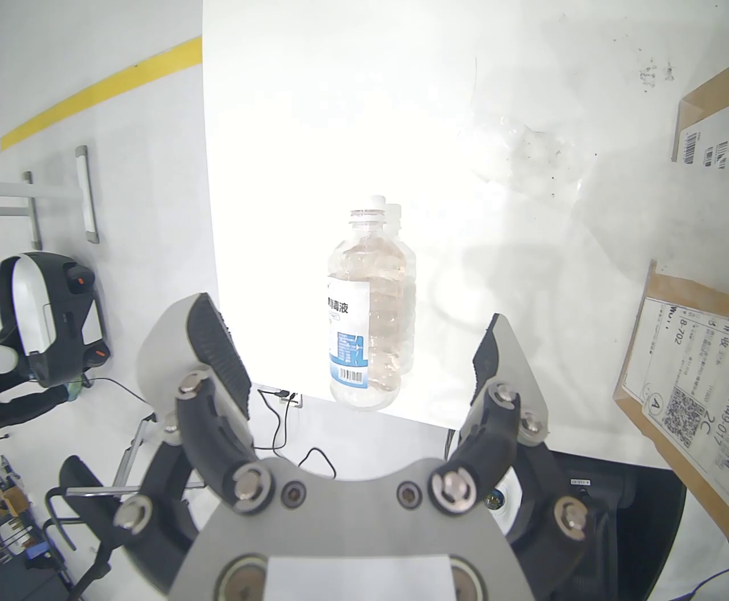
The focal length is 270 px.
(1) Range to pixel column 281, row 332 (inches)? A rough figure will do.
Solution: 13
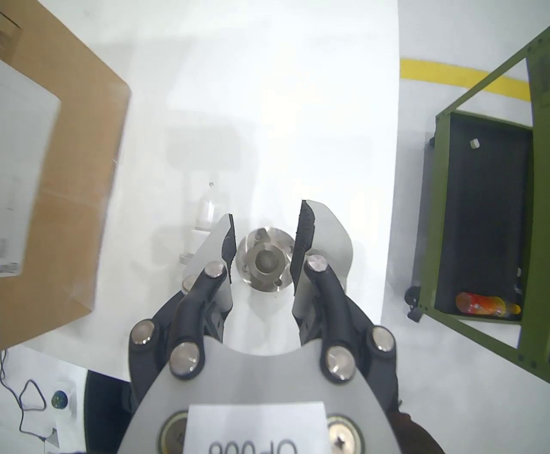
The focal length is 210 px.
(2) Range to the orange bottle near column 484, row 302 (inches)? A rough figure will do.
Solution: 23
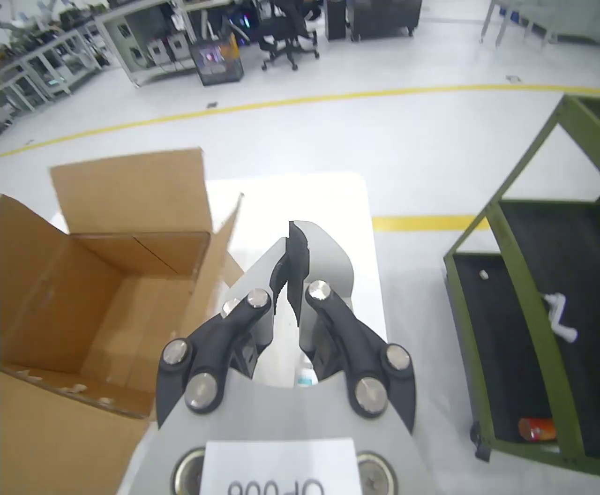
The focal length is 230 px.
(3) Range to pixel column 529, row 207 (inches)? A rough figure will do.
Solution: 25
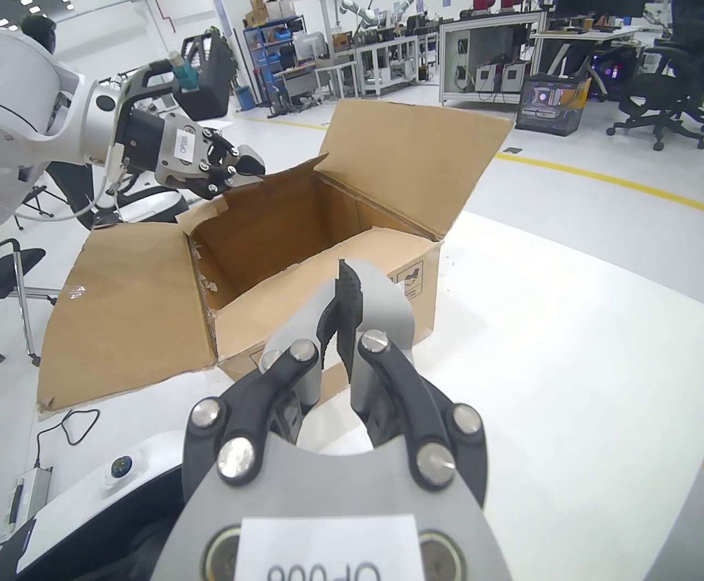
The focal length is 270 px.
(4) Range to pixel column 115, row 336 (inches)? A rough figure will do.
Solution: 8
